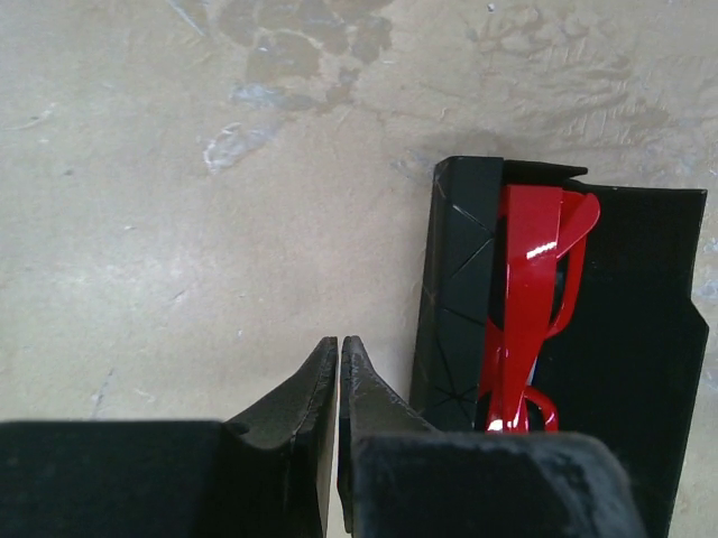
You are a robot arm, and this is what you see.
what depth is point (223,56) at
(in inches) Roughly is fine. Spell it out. seven inches
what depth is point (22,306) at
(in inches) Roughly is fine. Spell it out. seven inches
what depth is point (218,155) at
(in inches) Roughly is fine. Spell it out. seven inches
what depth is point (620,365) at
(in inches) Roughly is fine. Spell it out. seven inches
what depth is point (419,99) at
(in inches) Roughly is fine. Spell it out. seven inches
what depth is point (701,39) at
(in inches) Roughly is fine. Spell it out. eight inches
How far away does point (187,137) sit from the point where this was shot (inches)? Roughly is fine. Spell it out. seven inches
